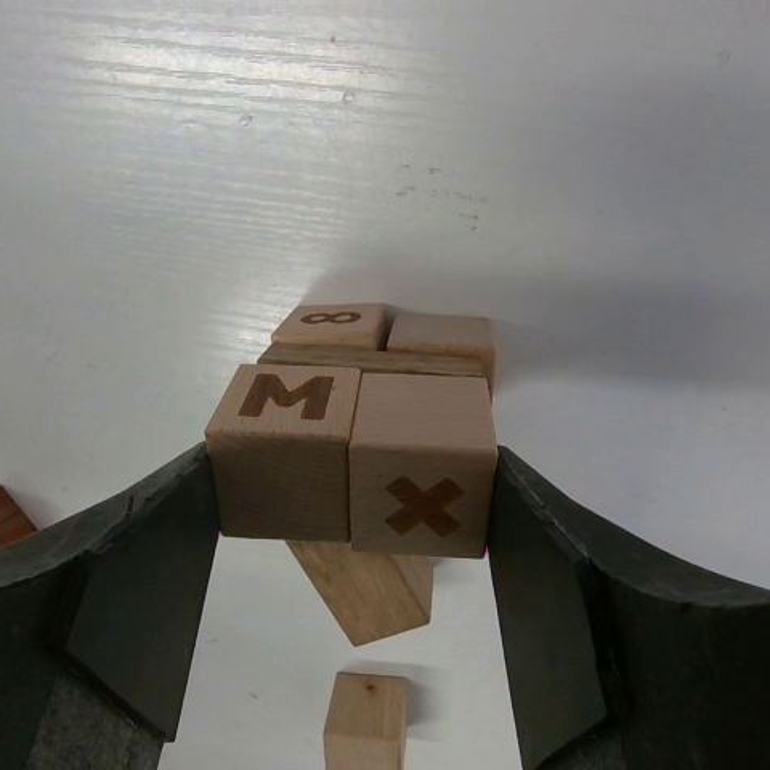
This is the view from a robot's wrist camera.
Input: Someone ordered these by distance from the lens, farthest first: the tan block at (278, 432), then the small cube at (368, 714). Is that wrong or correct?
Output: Wrong.
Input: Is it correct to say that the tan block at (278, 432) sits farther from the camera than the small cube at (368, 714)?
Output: No.
